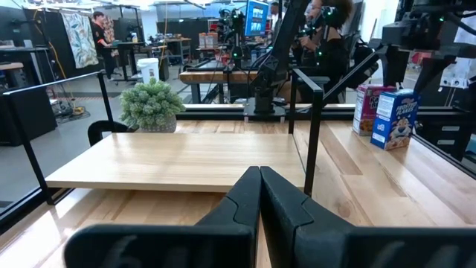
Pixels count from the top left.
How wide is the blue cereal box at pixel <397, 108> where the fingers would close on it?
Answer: About 8.3 cm
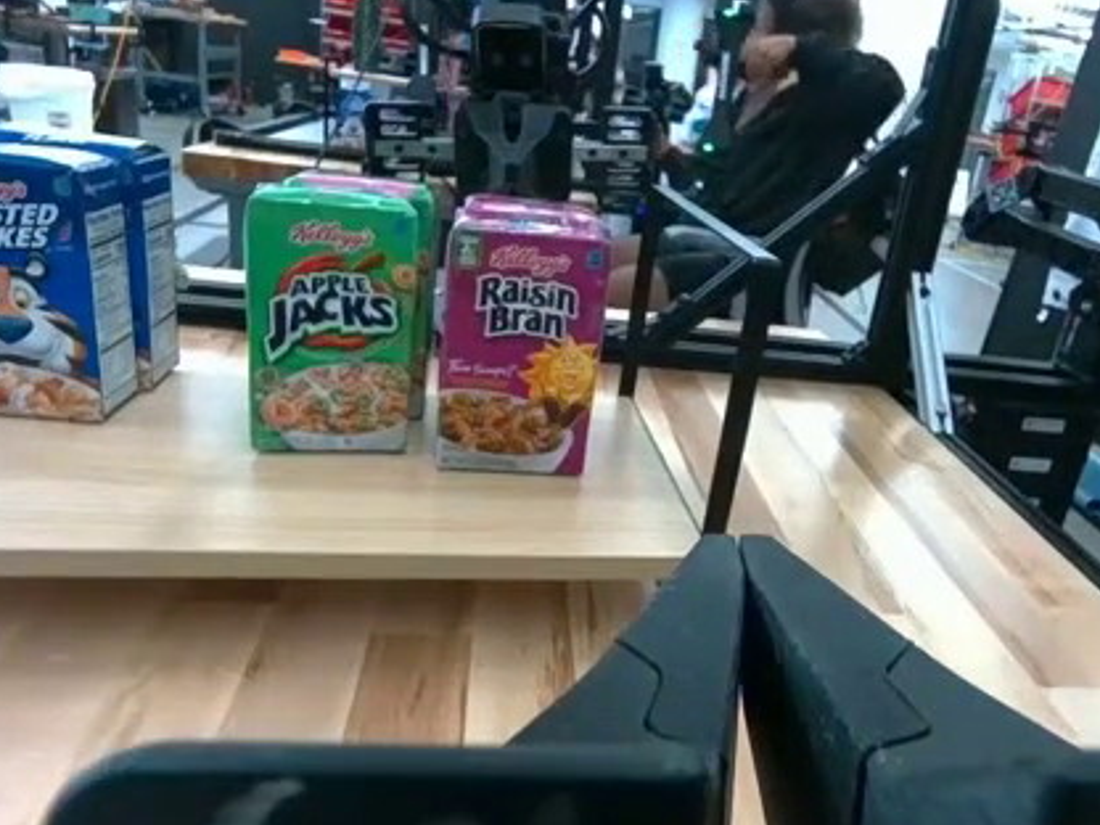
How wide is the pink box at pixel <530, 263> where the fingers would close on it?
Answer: About 7.3 cm
